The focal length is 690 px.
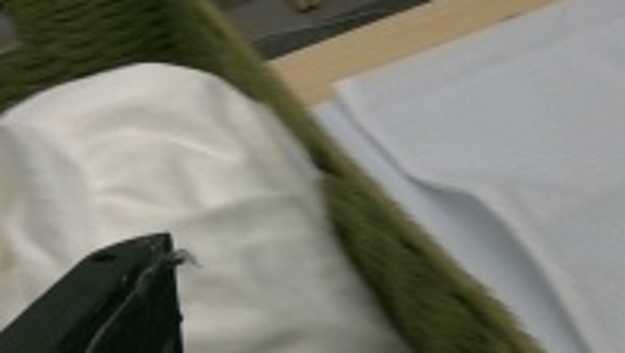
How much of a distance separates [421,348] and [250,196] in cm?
9.4

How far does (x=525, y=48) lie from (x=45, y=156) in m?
0.344

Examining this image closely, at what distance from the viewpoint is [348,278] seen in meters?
0.277

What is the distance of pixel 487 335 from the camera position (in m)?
0.209

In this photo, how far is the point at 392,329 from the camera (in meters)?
0.269

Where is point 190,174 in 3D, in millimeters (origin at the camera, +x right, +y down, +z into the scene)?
(-52, 0, 304)

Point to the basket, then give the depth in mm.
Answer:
(471, 332), 218 mm

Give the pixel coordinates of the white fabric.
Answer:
(235,319)

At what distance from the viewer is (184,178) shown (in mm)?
304

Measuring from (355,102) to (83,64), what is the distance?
0.577ft

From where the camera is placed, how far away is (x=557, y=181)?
39.9cm

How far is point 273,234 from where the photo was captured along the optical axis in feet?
0.918

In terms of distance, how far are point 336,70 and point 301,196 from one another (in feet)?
0.764

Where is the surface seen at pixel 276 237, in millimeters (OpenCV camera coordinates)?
(-14, 25, 279)

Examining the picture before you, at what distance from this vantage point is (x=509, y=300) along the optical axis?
343 mm

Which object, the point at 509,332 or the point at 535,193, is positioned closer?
the point at 509,332

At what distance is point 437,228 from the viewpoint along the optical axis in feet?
1.264

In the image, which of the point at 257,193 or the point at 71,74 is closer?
the point at 257,193
